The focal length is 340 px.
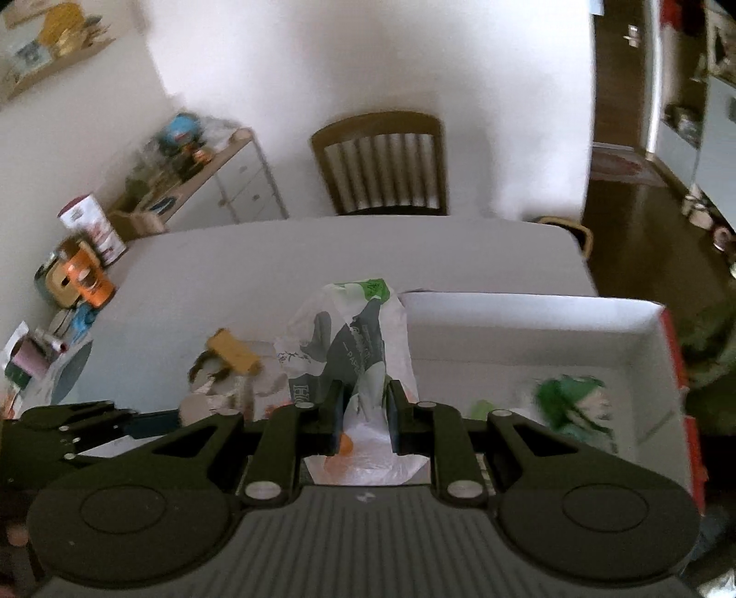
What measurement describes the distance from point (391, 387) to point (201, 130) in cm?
134.5

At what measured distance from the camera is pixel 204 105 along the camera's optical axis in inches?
39.54

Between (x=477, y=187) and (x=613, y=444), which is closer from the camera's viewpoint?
(x=613, y=444)

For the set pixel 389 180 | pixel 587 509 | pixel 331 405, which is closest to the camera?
pixel 587 509

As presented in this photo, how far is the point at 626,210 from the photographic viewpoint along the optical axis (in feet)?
5.30

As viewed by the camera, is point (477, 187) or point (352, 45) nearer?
point (352, 45)

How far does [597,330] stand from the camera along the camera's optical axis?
0.913 ft

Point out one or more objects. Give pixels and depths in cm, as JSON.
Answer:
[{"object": "box", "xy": [529, 322], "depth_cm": 29.5}, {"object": "white plastic bag", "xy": [354, 340], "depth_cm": 12.2}, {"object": "cluttered sideboard", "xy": [198, 175], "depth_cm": 95.9}]

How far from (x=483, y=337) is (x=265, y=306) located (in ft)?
1.04

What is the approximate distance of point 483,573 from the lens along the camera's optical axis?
0.122 feet

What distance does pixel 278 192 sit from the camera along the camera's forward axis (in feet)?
4.20

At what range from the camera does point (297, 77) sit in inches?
36.06

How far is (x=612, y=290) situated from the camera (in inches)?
49.68

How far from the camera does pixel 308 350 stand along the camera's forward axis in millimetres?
129

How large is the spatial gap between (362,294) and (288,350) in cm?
3.7

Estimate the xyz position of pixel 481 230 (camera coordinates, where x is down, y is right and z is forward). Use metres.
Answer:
(-0.141, 0.175, 0.526)

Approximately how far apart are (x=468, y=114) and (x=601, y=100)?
6.473ft

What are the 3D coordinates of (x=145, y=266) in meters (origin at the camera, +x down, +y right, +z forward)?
(-0.120, -0.531, 0.668)
